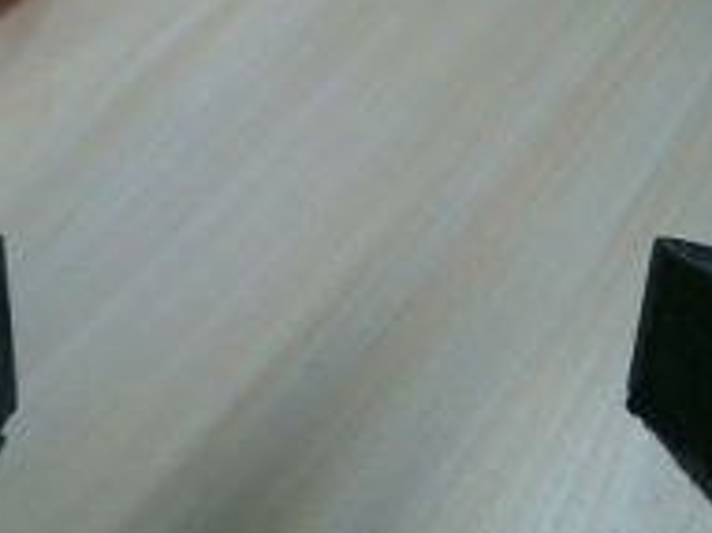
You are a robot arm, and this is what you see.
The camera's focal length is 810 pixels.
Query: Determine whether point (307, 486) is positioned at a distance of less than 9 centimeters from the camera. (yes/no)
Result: no
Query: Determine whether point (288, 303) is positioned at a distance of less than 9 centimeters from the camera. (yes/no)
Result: no
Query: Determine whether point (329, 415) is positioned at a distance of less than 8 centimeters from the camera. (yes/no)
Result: no
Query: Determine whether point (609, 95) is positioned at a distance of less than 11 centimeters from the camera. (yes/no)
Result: no
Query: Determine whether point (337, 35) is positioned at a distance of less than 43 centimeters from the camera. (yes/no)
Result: yes
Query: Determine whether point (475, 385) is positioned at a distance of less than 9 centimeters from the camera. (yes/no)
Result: no
